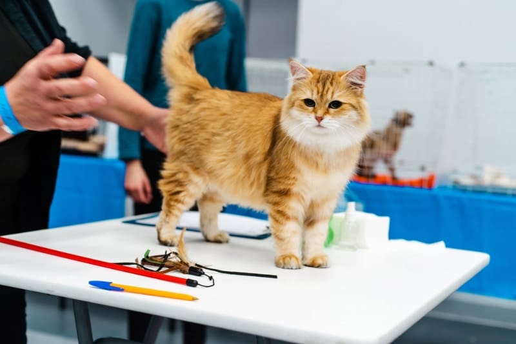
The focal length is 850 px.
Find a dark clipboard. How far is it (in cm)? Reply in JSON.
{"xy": [193, 228], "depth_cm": 165.8}
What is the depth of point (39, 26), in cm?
147.5
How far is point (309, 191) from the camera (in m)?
1.386
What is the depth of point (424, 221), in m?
2.313
